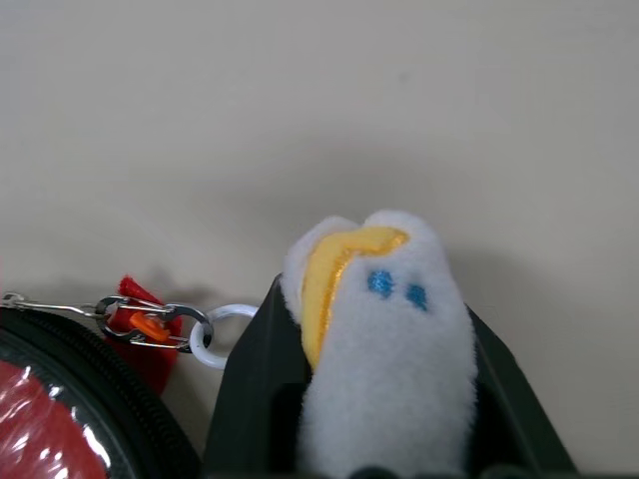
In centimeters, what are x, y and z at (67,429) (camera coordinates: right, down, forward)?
(-6.6, 5.1, 10.4)

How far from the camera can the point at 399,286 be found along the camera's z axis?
0.064 m

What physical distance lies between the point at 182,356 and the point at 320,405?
0.256 ft

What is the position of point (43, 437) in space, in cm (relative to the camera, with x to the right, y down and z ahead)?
(-7.4, 5.4, 10.6)

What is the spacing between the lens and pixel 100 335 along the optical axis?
12.6 cm

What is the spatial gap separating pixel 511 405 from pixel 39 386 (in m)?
0.119

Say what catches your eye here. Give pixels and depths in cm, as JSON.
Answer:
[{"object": "white plush charm", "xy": [383, 328], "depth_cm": 6.0}]

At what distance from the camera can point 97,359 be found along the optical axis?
0.356 feet

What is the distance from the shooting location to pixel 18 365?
110 mm

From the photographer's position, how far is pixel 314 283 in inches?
2.76

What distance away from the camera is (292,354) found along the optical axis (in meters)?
0.066

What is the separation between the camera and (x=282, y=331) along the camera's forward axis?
0.070 m

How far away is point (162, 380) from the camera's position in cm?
11.9

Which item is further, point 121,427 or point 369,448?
point 121,427

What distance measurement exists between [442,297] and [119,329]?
0.333 ft

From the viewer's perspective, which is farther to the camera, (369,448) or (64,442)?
(64,442)
